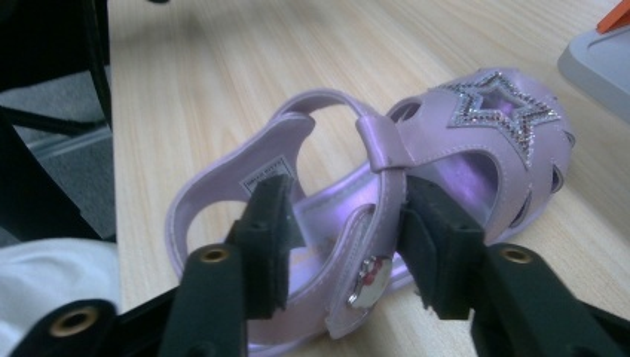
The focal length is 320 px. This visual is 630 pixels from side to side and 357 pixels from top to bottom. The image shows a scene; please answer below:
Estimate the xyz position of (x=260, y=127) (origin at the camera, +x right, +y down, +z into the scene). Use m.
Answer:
(-0.032, -0.031, 0.193)

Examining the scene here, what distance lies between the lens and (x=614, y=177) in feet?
0.50

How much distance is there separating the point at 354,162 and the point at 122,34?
0.23 m

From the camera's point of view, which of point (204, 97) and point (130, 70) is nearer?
point (204, 97)

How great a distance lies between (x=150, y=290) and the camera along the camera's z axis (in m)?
0.14

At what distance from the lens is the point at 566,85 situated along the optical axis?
0.616ft

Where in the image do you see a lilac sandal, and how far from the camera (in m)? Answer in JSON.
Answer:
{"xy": [387, 201], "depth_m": 0.080}

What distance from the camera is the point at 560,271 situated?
0.13 m

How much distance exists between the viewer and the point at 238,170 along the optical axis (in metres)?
0.10

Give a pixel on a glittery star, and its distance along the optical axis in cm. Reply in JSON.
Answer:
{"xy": [494, 112], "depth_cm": 11.5}

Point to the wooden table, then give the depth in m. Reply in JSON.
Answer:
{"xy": [245, 67], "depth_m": 0.226}

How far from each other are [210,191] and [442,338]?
0.10m

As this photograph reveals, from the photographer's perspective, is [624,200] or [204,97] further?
[204,97]

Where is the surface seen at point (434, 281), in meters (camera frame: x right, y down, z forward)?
(0.026, 0.023, 0.071)

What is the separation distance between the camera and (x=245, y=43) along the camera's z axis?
243mm

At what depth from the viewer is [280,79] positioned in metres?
0.22

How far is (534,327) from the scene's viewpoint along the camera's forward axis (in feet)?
0.16

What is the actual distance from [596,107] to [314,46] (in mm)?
175

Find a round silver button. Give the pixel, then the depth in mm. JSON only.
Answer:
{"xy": [366, 286], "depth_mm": 85}

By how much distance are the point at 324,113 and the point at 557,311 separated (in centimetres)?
15.8
